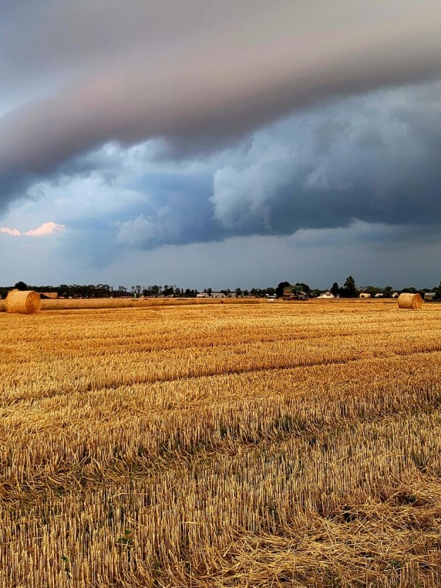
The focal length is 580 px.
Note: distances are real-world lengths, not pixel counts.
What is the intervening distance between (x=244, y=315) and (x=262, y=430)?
29047 mm

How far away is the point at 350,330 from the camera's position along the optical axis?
24.9 metres

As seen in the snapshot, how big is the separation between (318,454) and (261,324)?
2103 cm

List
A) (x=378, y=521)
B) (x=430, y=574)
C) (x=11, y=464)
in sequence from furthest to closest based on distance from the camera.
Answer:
(x=11, y=464) > (x=378, y=521) > (x=430, y=574)

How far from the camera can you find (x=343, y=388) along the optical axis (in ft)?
38.4

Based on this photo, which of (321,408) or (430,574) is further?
(321,408)

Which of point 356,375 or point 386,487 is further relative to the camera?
point 356,375

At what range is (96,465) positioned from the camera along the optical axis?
7.31 m

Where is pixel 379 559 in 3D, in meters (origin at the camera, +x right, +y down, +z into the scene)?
(1.28, 2.15, 5.04)

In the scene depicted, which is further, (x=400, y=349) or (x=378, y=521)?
(x=400, y=349)

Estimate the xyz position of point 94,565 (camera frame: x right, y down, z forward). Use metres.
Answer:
(-0.99, 2.11, 4.68)

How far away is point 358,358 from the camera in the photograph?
646 inches

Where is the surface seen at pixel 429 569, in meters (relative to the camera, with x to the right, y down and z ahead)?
(1.63, 2.16, 4.90)

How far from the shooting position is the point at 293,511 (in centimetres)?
586

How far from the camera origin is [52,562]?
4720 millimetres

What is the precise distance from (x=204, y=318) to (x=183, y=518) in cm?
2904

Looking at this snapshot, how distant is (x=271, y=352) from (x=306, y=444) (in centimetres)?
886

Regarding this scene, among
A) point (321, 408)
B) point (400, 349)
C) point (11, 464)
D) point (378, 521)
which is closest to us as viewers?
point (378, 521)

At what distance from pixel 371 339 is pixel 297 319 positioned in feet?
38.9

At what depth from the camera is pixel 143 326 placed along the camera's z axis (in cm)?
2690

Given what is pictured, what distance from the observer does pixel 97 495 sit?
6174 mm

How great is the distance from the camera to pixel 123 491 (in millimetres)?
6393

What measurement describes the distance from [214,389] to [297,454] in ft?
13.6
